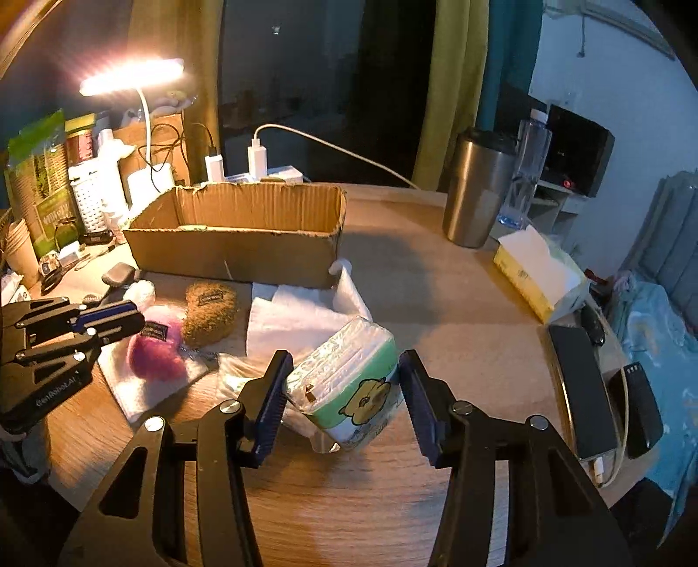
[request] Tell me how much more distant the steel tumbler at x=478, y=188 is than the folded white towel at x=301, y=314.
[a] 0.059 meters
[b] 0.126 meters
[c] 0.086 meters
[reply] c
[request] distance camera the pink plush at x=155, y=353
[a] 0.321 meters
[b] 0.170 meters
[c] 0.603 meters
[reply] b
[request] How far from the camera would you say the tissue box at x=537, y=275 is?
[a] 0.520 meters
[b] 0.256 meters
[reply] b
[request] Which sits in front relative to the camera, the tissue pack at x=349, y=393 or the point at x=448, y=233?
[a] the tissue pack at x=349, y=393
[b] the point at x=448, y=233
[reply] a
